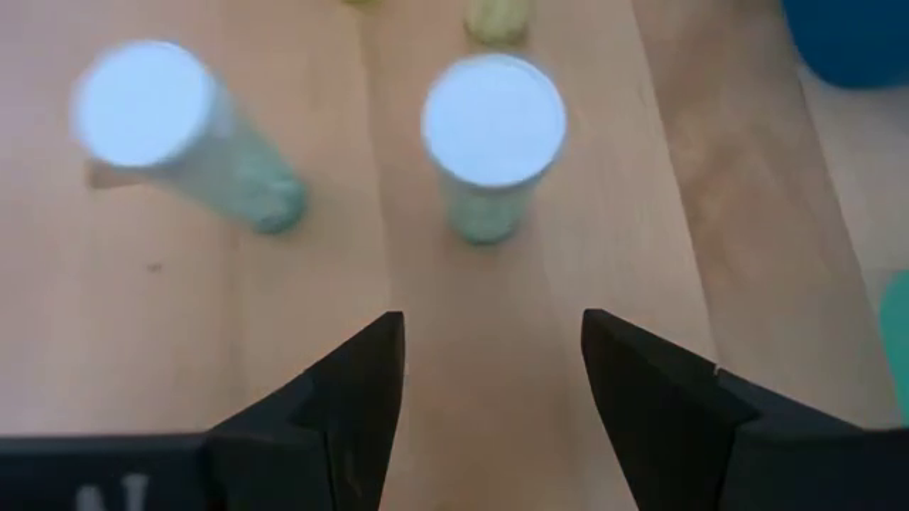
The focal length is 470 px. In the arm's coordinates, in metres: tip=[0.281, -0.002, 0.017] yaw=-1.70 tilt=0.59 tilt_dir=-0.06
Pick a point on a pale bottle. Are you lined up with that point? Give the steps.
Pale bottle: at (494, 142)
Going straight down, the gripper lands at: (493, 340)
Gap right in the picture ≈ -0.002 m
Gap up in the picture ≈ 0.032 m
Picture right, in the arm's axes = (cos(yaw), sin(yaw)) = (cos(-1.70), sin(-1.70)) = (-0.129, -0.992)
Picture up, in the arm's axes = (-sin(yaw), cos(yaw)) = (0.992, -0.129)
Move = gap right × picture right + gap up × picture up = -0.002 × (-0.129, -0.992) + 0.032 × (0.992, -0.129) = (0.032, -0.002) m
New position = tip + move = (0.281, -0.002) + (0.032, -0.002) = (0.313, -0.004) m
Length of the move = √(0.032² + (-0.002)²) = 0.032 m
Lined up (within 0.02 m)? 0.032 ≥ 0.02, so no
